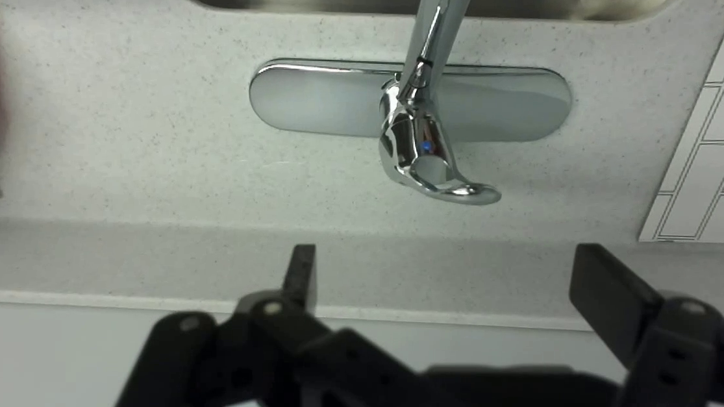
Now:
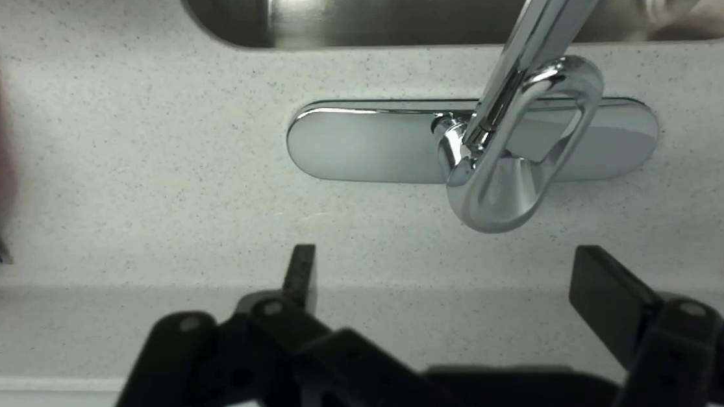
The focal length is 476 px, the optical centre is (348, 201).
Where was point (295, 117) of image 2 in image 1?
[257, 72]
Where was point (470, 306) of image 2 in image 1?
[410, 251]
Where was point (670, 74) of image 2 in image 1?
[581, 49]
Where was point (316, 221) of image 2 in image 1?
[276, 168]
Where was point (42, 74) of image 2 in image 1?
[33, 22]
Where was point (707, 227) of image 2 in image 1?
[618, 189]
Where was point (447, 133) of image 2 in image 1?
[388, 91]
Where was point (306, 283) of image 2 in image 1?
on the gripper
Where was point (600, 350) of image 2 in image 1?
[515, 290]
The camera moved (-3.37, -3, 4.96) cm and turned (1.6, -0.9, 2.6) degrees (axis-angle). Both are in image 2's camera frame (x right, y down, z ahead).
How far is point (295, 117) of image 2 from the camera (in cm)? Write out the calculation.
Match in image 1: (257, 72)
Lens distortion: small
Without the rotation = (257, 72) rotated by (-1.6, 0.9, -2.6) degrees = (260, 91)
Parallax in x = 260 - 295 = -35 px
Pixels from centre = 260 - 348 = -88 px
Depth = (focal length · move right - pixels from centre · move ahead) / parallax = (476 · (-3.37) - (-88) · 4.96) / (-35) = (-1604.12 - (-436.48)) / (-35) = -1167.64 / (-35) = 33.4 cm
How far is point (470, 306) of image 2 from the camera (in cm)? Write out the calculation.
Match in image 1: (410, 251)
Lens distortion: small
Without the rotation = (410, 251) rotated by (-1.6, 0.9, -2.6) degrees = (420, 262)
Parallax in x = 420 - 470 = -50 px
Pixels from centre = 420 - 348 = 72 px
Depth = (focal length · move right - pixels from centre · move ahead) / parallax = (476 · (-3.37) - 72 · 4.96) / (-50) = (-1604.12 - 357.12) / (-50) = -1961.24 / (-50) = 39.2 cm
